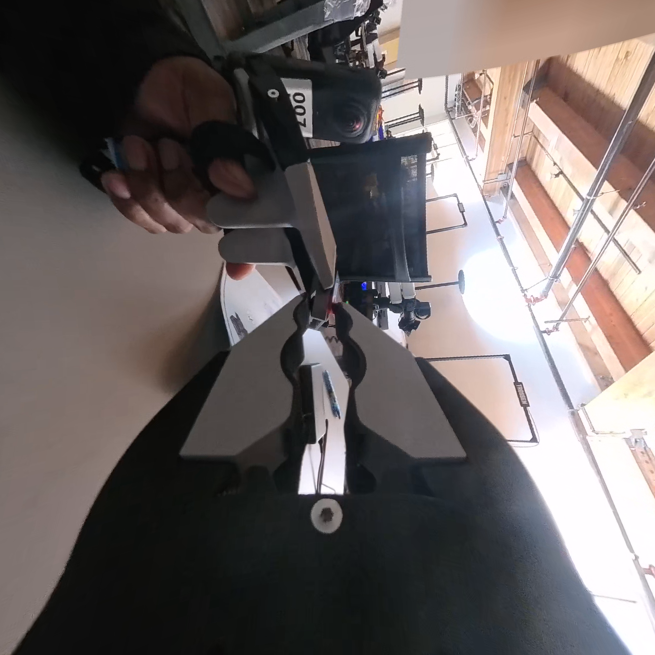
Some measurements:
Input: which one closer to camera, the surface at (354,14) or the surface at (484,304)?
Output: surface at (354,14)
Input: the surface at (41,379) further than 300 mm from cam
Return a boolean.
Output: False
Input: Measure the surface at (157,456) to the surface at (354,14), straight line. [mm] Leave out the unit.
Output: 1605
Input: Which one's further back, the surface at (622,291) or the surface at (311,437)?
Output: surface at (622,291)
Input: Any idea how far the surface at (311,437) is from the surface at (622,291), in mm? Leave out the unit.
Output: 4574
